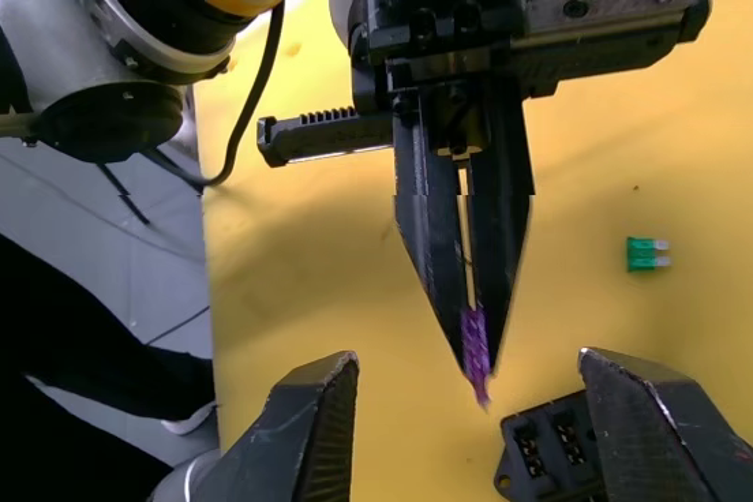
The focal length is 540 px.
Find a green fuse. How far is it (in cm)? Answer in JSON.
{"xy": [647, 253], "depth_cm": 24.9}
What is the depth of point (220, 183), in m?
0.38
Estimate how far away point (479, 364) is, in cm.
11.9
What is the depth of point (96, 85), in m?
0.23
